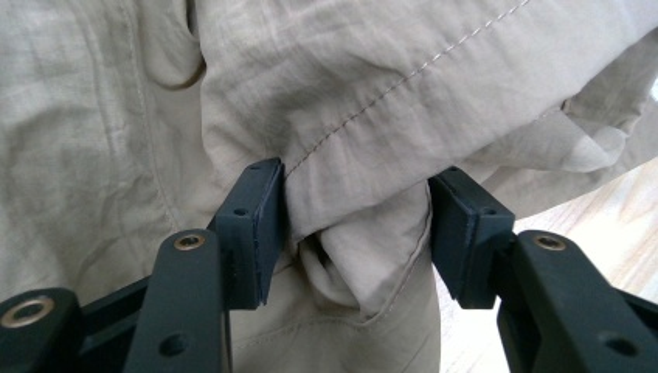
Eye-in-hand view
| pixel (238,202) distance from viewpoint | 3.3 inches |
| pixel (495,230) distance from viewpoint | 3.0 inches |
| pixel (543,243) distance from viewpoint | 2.8 inches |
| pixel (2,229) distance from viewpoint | 4.4 inches |
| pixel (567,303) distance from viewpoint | 2.2 inches |
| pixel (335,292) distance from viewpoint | 3.9 inches |
